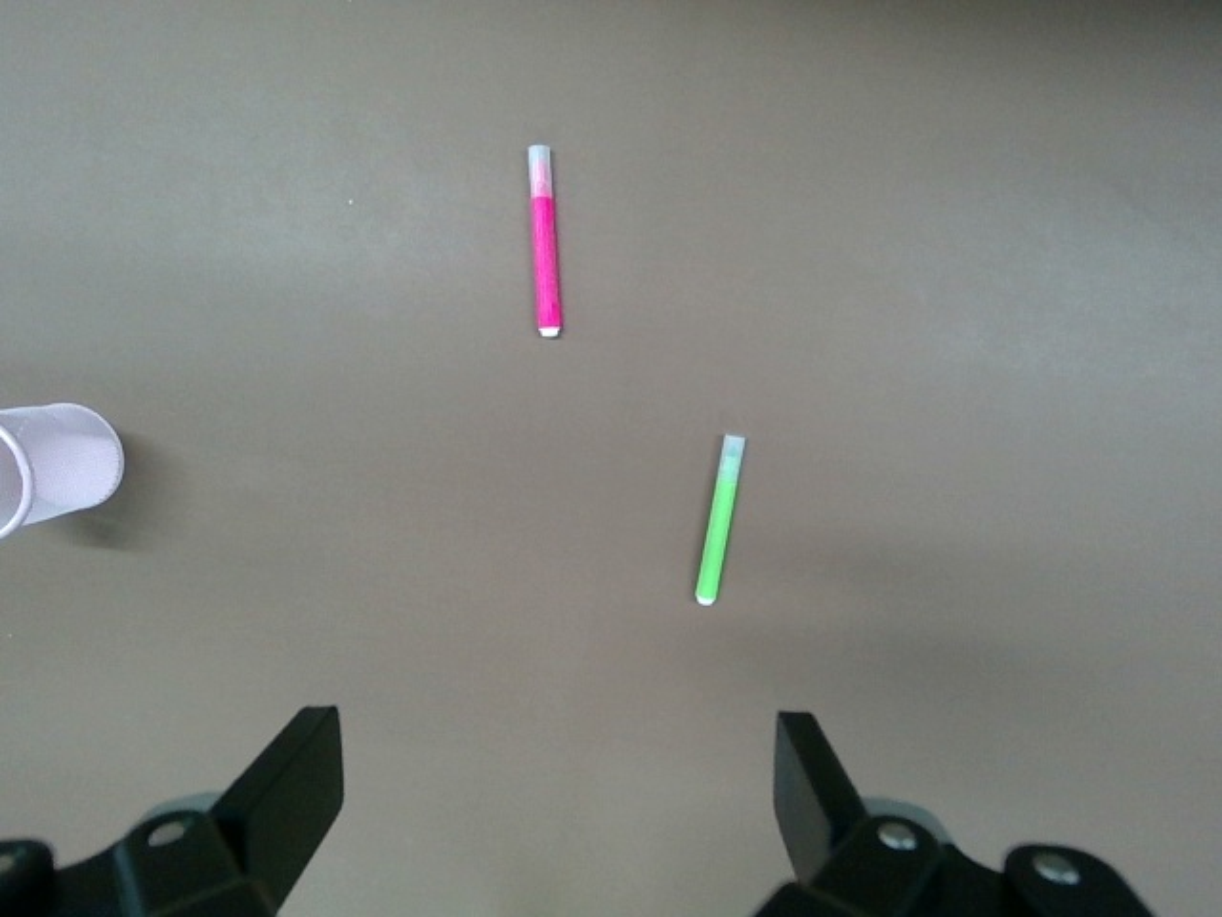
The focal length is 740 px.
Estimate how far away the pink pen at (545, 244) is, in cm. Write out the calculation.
True size ≈ 13.4 cm
Endpoints: (540, 145), (550, 336)
Apparent size = √((550 - 540)² + (336 - 145)²) = 191 px
Depth = focal length · true size / apparent size = 740 · 13.4 / 191 = 51.9 cm
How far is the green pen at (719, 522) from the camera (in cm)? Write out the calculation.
True size ≈ 13.3 cm
Endpoints: (704, 605), (735, 436)
Apparent size = √((735 - 704)² + (605 - 436)²) = 172 px
Depth = focal length · true size / apparent size = 740 · 13.3 / 172 = 57.2 cm
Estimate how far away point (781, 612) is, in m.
0.58
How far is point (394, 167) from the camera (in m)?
0.53
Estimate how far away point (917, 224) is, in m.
0.54
